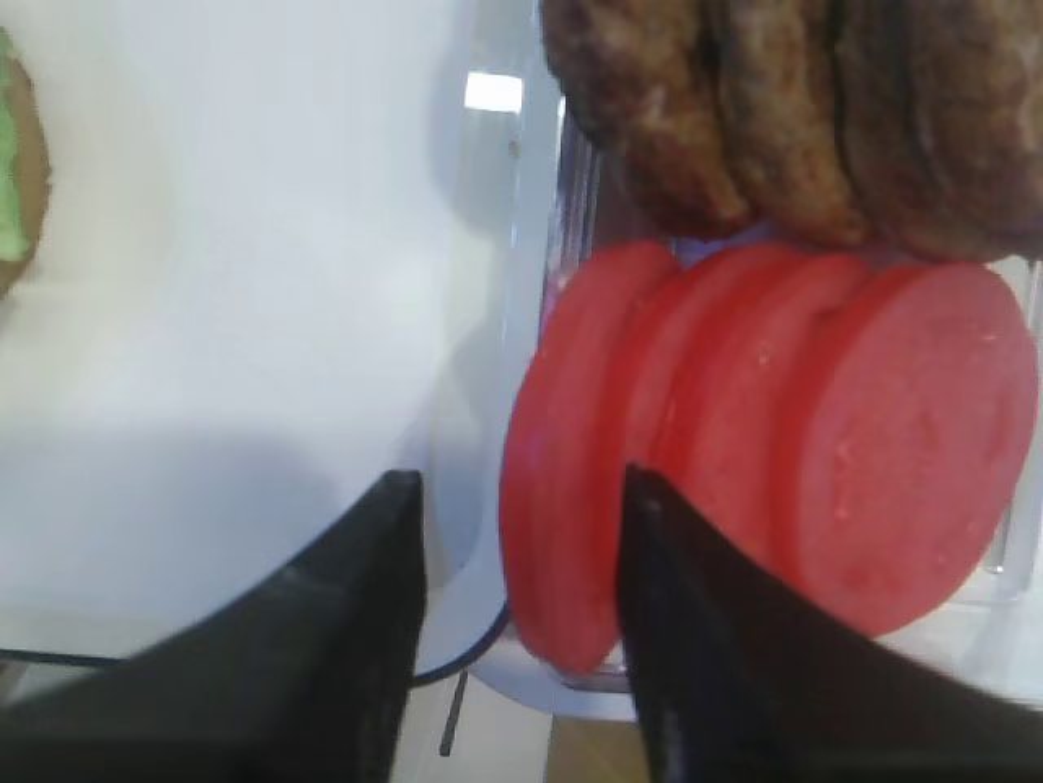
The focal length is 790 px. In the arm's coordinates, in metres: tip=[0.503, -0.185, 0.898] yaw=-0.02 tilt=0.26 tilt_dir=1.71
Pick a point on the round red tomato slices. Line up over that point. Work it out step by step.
Round red tomato slices: pixel (766, 449)
Going straight down, the gripper lands at: (523, 525)
Offset right in the image ≈ 0.044 m
Offset up in the image ≈ 0.007 m
Image right, in the arm's axes = (cos(yaw), sin(yaw)) = (cos(-0.02), sin(-0.02)) = (1.000, -0.020)
Image up, in the arm's axes = (-sin(yaw), cos(yaw)) = (0.020, 1.000)
Move = offset right × image right + offset up × image up = 0.044 × (1.000, -0.020) + 0.007 × (0.020, 1.000) = (0.044, 0.006) m
New position = tip + move = (0.503, -0.185) + (0.044, 0.006) = (0.547, -0.179) m
Length of the move = √(0.044² + 0.006²) = 0.044 m
Lined up already (within 0.02 m)? 0.044 ≥ 0.02, so no
